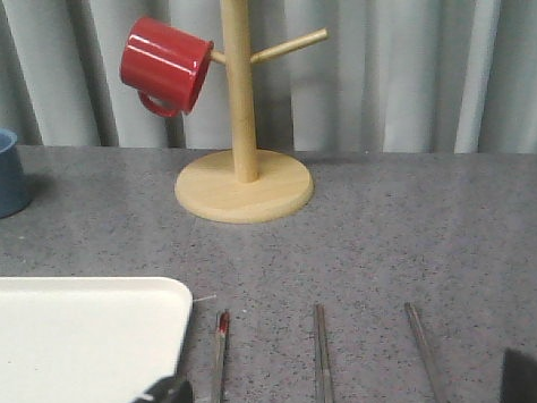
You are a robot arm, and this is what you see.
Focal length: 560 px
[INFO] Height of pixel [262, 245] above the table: 0.000 m
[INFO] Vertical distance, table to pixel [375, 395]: 0.000 m
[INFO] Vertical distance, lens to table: 0.307 m
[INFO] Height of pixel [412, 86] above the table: 0.082 m
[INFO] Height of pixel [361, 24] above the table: 0.144 m
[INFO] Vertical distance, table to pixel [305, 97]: 0.064 m
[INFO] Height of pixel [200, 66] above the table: 0.135 m
